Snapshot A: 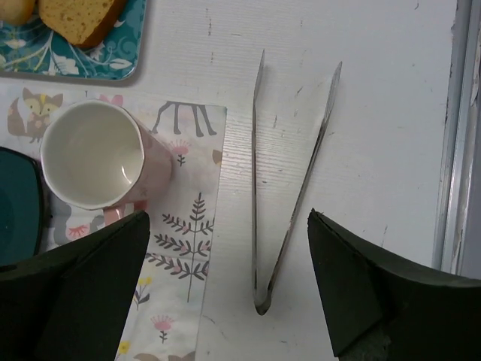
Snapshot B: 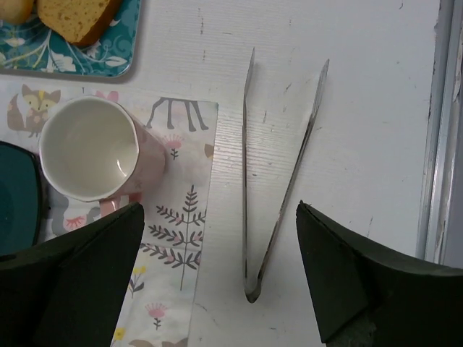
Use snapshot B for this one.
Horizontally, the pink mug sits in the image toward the left.
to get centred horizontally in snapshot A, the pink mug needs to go right.
